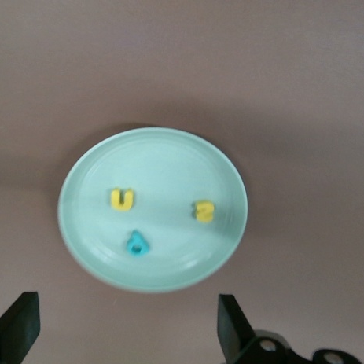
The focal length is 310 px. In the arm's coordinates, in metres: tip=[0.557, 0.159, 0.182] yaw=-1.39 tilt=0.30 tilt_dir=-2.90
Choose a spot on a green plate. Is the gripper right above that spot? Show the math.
Green plate: pixel (153, 157)
Where the gripper would land: (136, 178)
Gap right in the picture ≈ 0.019 m
Gap up in the picture ≈ 0.023 m
Picture right, in the arm's axes = (cos(yaw), sin(yaw)) = (cos(-1.39), sin(-1.39)) = (0.180, -0.984)
Picture up, in the arm's axes = (-sin(yaw), cos(yaw)) = (0.984, 0.180)
Move = gap right * picture right + gap up * picture up = 0.019 * (0.180, -0.984) + 0.023 * (0.984, 0.180) = (0.026, -0.015) m
New position = tip + move = (0.557, 0.159) + (0.026, -0.015) = (0.583, 0.144) m
Distance to move = sqrt(0.026^2 + (-0.015)^2) = 0.030 m
Lined up (within 0.02 m)? 0.030 >= 0.02, so no
